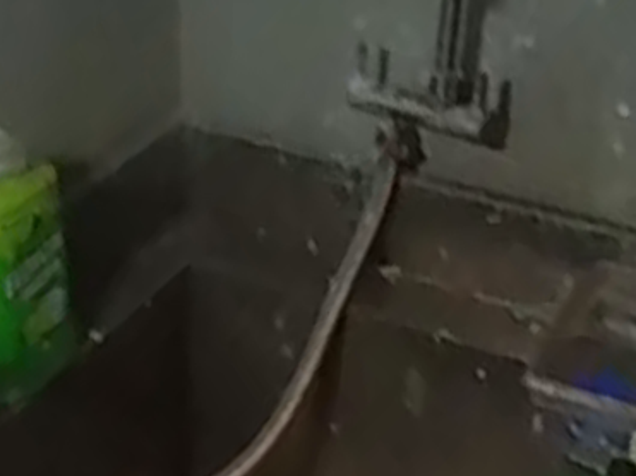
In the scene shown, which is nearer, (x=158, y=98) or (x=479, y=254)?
(x=479, y=254)

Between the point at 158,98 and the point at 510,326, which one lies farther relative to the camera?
the point at 158,98

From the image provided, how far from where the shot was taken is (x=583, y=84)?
107.0 cm

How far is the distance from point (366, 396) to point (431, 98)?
0.935 ft

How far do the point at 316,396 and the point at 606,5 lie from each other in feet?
1.449

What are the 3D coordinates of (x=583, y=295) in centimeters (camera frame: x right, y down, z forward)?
(23.0, 5.0, 113.6)

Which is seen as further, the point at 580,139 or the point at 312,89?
the point at 312,89

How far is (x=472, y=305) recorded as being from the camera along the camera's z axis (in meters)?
1.164

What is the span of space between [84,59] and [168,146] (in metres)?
0.167

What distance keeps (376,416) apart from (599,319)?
219 mm

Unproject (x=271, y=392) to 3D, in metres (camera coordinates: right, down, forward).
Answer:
(-0.042, 0.141, 1.200)

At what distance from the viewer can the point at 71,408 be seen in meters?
1.153

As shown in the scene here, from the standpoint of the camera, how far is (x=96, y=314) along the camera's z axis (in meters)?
1.167

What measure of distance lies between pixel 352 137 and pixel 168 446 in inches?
14.35

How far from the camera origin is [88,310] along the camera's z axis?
45.84 inches

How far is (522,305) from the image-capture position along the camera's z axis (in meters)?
1.132

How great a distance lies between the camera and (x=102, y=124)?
1134mm

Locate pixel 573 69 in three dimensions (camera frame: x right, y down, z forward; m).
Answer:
(0.206, -0.136, 1.055)

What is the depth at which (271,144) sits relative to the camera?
1.239m

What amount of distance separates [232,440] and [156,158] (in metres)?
0.280

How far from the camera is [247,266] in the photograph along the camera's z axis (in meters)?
1.154
